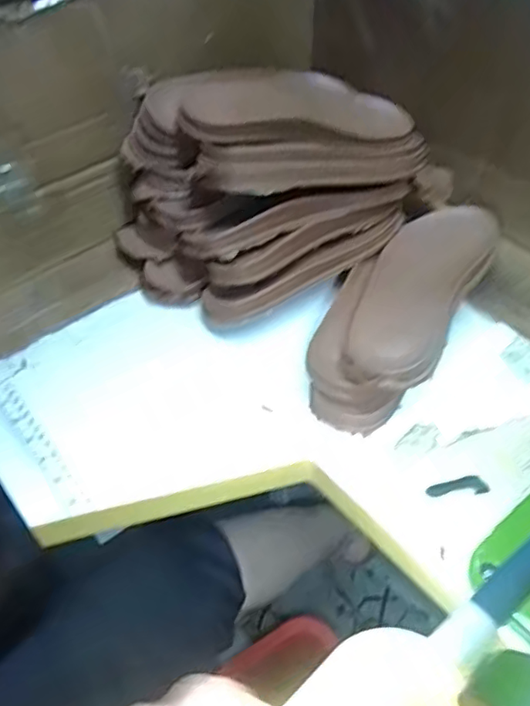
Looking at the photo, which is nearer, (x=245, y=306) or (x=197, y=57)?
(x=245, y=306)

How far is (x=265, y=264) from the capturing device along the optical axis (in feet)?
1.857

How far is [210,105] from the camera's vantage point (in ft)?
1.915

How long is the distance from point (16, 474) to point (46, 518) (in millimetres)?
57

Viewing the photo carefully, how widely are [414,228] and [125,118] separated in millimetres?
334

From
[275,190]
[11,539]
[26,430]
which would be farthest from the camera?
[11,539]

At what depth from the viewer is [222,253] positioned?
0.579m

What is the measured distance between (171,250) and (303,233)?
0.144 m

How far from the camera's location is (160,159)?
62.7 cm

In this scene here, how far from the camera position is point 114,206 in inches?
26.57

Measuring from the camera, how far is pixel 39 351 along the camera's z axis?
0.581 meters

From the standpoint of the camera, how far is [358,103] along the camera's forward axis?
65.1 centimetres

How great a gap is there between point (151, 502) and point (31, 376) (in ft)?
0.618

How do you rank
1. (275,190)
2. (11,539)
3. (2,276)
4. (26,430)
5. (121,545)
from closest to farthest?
(26,430) < (275,190) < (2,276) < (11,539) < (121,545)

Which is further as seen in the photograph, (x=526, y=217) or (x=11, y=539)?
(x=11, y=539)

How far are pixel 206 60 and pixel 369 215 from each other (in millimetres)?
264

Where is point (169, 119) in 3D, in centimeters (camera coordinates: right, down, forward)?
(-9.8, -23.8, 60.6)

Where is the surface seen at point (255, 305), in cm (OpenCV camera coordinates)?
(-0.9, -4.5, 55.9)

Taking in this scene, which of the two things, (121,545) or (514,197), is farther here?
(121,545)

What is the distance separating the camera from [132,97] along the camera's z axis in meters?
0.632

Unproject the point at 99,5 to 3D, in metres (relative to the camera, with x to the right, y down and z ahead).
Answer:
(-0.158, -0.332, 0.568)

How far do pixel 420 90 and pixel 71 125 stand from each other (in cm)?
39.2

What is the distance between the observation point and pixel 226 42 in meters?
0.665
